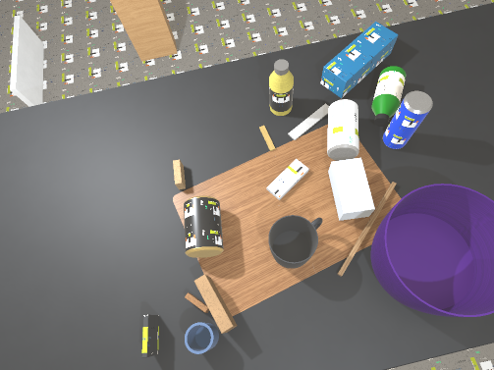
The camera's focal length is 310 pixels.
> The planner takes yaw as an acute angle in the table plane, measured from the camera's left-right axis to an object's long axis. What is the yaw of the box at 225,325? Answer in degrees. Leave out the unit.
59
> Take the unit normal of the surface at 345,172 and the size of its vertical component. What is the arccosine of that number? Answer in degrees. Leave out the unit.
0
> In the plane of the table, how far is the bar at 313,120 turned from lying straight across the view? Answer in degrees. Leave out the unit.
40
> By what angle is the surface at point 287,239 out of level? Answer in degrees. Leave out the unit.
0
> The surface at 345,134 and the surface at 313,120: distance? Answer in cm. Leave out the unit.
11.7
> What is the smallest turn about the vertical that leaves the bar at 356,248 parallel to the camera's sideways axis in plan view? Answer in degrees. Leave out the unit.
55
